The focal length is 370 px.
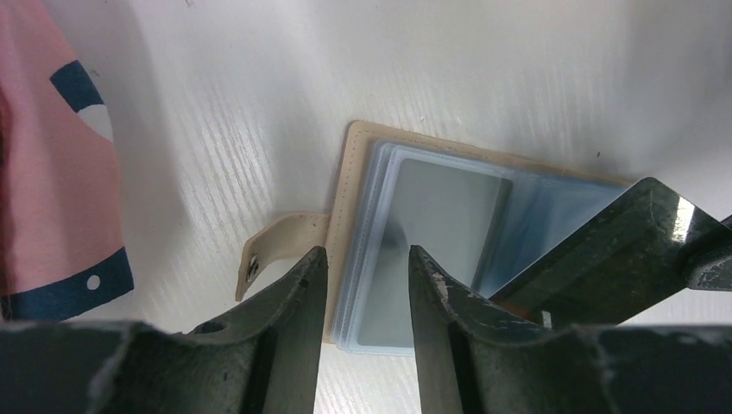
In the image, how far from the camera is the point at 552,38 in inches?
6.22

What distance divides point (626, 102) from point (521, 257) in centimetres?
8.7

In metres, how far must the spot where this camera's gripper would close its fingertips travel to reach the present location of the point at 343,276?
0.025

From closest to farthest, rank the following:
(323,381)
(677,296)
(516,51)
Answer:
(516,51)
(323,381)
(677,296)

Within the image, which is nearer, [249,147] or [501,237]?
[249,147]

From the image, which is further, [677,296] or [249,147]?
[677,296]

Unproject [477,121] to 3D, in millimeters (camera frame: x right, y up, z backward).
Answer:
(46, 38, -162)

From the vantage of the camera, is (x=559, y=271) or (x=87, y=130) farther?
(x=559, y=271)

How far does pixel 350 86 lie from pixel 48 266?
0.367 ft

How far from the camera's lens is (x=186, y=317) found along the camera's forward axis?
163 millimetres

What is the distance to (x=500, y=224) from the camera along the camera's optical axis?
0.551 ft

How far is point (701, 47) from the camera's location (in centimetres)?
17.1

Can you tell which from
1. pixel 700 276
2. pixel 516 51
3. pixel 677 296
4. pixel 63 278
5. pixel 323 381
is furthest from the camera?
pixel 677 296

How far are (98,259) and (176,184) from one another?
5.0cm

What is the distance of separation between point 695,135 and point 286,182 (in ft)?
0.653

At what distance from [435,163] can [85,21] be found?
13.7 cm

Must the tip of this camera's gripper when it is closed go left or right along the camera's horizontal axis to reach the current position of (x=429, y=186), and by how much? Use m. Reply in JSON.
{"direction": "right", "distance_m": 0.026}

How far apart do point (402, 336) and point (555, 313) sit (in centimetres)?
7.1

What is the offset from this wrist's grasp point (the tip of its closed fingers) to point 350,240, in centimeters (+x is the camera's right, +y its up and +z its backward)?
(-0.7, 0.5, -1.5)

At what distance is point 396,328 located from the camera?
7.18 inches

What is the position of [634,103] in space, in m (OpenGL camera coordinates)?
(0.123, 0.049, -0.172)

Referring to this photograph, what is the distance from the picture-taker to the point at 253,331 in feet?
0.229

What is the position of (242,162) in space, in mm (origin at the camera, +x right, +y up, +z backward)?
(-52, 18, -150)

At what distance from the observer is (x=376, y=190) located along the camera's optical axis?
16.0cm

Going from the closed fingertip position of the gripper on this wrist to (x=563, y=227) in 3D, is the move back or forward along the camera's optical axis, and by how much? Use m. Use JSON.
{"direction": "forward", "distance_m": 0.023}

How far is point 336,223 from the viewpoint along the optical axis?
0.163 meters

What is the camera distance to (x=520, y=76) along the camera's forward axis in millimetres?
160
